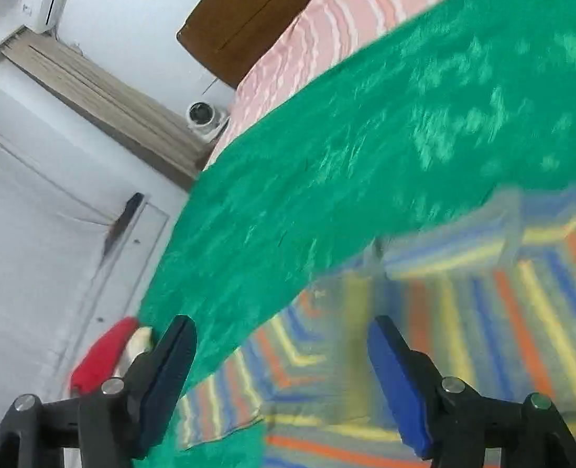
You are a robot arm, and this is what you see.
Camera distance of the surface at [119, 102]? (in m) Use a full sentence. Measured from the camera, the surface at [119, 102] is 2.102 metres away.
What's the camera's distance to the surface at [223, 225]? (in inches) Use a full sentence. The surface at [223, 225] lies at roughly 31.5 inches from the camera.
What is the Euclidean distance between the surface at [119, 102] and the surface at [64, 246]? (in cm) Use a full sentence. The surface at [119, 102] and the surface at [64, 246] are 125.6 centimetres apart.
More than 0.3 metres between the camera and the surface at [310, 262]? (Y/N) Y
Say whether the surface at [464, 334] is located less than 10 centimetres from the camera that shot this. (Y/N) N
